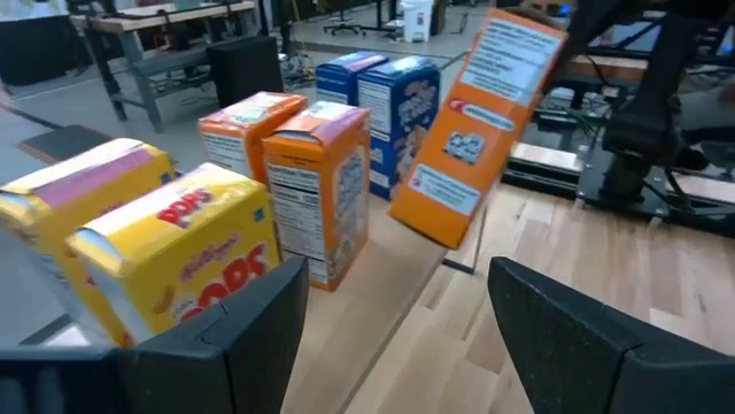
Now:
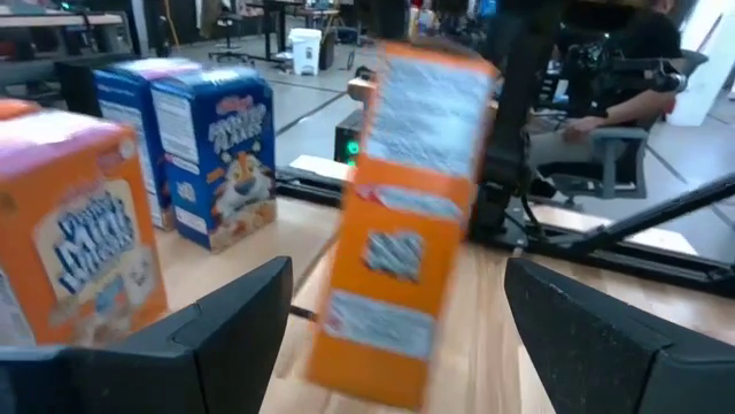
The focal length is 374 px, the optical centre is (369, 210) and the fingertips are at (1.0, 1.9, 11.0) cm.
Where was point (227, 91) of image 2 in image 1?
[414, 77]
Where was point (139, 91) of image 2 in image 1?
[348, 81]
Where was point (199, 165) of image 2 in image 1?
[390, 135]
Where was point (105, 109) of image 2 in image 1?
[319, 95]
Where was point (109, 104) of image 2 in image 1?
[324, 91]
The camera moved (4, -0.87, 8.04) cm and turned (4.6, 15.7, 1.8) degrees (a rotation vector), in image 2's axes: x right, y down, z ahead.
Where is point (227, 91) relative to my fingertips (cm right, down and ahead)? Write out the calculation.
In image 1: (414, 77)
Lens distortion: small
With the camera's turn undone = (414, 77) rotated by (-4.6, -15.7, -1.8) degrees = (307, 110)
Shift in x = 307 - 227 = 80 px
Pixels from centre = 307 - 369 = -62 px
Depth = (focal length × move right - pixels from centre × move ahead) / shift = (374 × 4 - (-62) × 8.04) / 80 = (1496 - (-498.48)) / 80 = 1994.48 / 80 = 24.9 cm
Right of the camera = (x - centre x) × depth / focal length = (227 - 369) × 24.9 / 374 = -9.5 cm
Down from the camera = (y - centre y) × depth / focal length = (91 - 210) × 24.9 / 374 = -7.9 cm
Offset = (right, down, depth) - fingertips = (-9.5, -7.9, 24.9) - (1.0, 1.9, 11.0) = (-10.5, -9.8, 13.9) cm
Would the fingertips close on that exact spot? no
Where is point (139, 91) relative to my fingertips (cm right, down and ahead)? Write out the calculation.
In image 1: (348, 81)
Lens distortion: small
With the camera's turn undone = (348, 81) rotated by (-4.6, -15.7, -1.8) degrees = (239, 110)
Shift in x = 239 - 139 = 100 px
Pixels from centre = 239 - 369 = -130 px
Depth = (focal length × move right - pixels from centre × move ahead) / shift = (374 × 4 - (-130) × 8.04) / 100 = (1496 - (-1045.2)) / 100 = 2541.2 / 100 = 25.4 cm
Right of the camera ≈ -15.8 cm
Down from the camera ≈ -8.2 cm
Offset = (right, down, depth) - fingertips = (-15.8, -8.2, 25.4) - (1.0, 1.9, 11.0) = (-16.8, -10.1, 14.4) cm
Would the fingertips close on that exact spot? no
